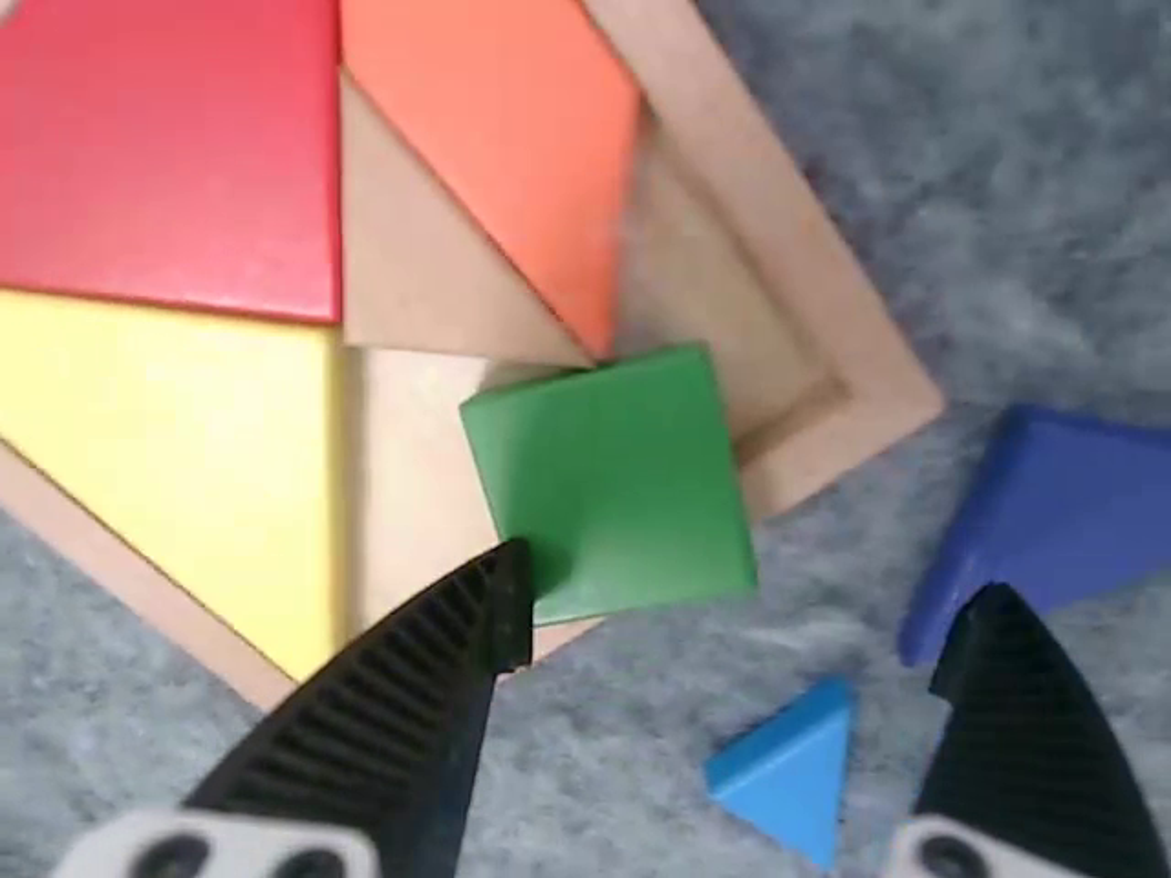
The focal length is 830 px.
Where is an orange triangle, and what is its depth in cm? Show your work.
Position in the image: (504, 147)
Opposite edges: (452, 195), (614, 54)
Size in the image = √((614 - 452)² + (195 - 54)²) = 215 px
Real size ≈ 2.5 cm
Depth = focal length · real size / size in the image = 830 · 2.5 / 215 = 9.7 cm
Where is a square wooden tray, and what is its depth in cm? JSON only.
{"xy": [815, 275], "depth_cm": 11.0}
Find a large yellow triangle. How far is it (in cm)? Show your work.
Position in the image: (183, 458)
Opposite edges: (54, 482), (343, 486)
Size in the image = √((343 - 54)² + (486 - 482)²) = 289 px
Real size ≈ 4.4 cm
Depth = focal length · real size / size in the image = 830 · 4.4 / 289 = 12.6 cm
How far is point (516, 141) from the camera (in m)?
0.101
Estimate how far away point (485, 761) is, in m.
0.165
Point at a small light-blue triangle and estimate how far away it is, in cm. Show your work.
Position in the image: (796, 760)
Opposite edges: (715, 753), (847, 774)
Size in the image = √((847 - 715)² + (774 - 753)²) = 134 px
Real size ≈ 2.4 cm
Depth = focal length · real size / size in the image = 830 · 2.4 / 134 = 14.9 cm
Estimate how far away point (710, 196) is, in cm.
10.9
